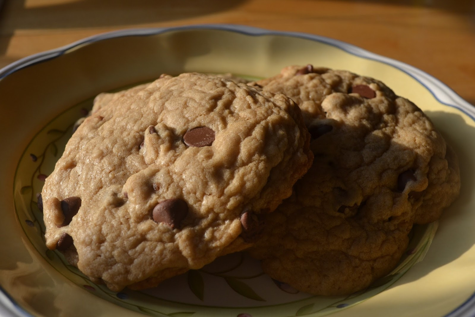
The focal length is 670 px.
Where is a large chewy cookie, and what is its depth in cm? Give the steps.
Position in the image: (173, 178)
Edges: (45, 237), (300, 115)
Size in the image = sqrt((300 - 45)**2 + (237 - 115)**2) = 283 px
Actual size ~ 8.4 cm
Distance from the camera = focal length * actual size / size in the image = 670 * 8.4 / 283 = 19.9 cm
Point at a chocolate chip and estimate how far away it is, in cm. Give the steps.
Position in the image: (170, 212)
Edges: (152, 216), (187, 209)
Size in the image = sqrt((187 - 152)**2 + (216 - 209)**2) = 36 px
Actual size ~ 1.0 cm
Distance from the camera = focal length * actual size / size in the image = 670 * 1.0 / 36 = 18.6 cm
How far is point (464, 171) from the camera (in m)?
0.24
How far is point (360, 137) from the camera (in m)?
0.22
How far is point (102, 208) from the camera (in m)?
0.20
